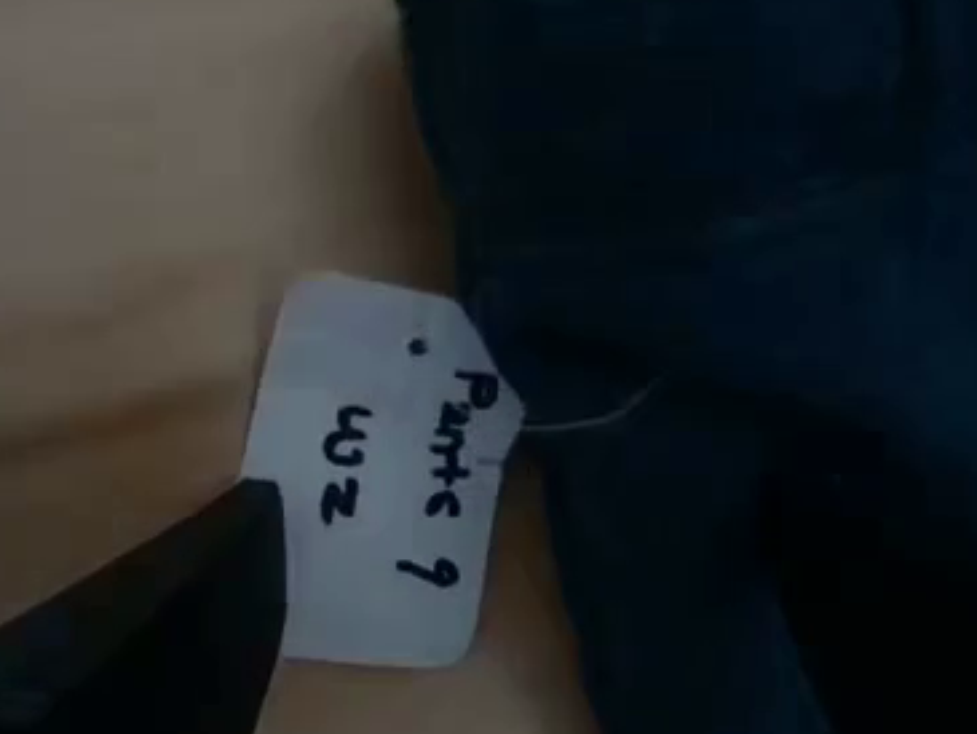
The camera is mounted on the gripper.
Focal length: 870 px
hand move to the white paper tag: Left 0.019 metres, then up 0.002 metres, then back 0.001 metres.
